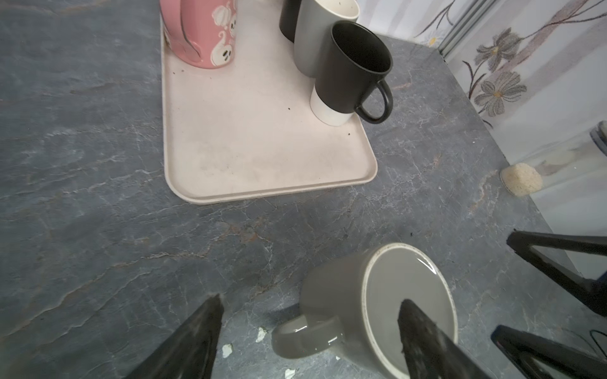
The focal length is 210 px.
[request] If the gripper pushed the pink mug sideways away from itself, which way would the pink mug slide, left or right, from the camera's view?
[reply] left
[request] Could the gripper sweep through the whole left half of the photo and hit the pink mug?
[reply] yes
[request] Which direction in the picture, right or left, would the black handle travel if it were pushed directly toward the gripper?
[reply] left
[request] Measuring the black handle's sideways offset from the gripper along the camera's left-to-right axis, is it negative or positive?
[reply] positive
